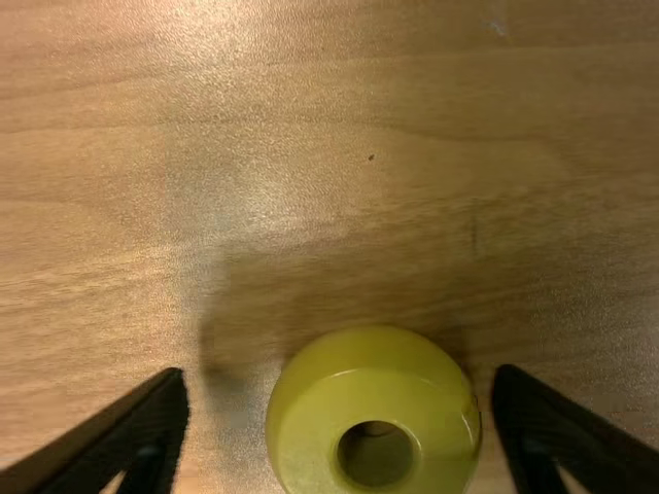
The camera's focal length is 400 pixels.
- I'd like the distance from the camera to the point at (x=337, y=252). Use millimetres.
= 95
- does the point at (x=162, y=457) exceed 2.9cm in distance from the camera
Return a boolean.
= True
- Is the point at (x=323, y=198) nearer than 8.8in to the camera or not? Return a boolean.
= True
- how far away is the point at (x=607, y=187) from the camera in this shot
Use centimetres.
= 8.9
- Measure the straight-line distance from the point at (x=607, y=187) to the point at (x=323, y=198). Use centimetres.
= 6.3
